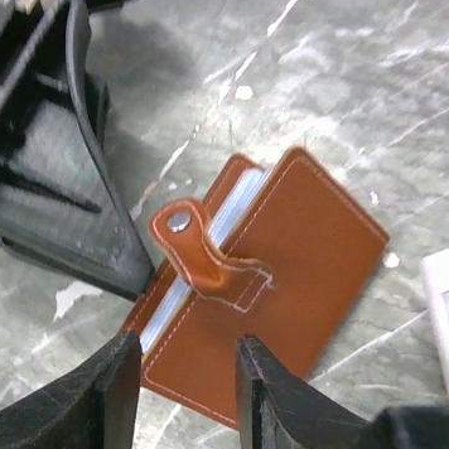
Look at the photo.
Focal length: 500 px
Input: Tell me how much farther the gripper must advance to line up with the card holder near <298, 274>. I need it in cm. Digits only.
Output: 4.8
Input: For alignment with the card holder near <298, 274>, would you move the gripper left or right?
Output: right
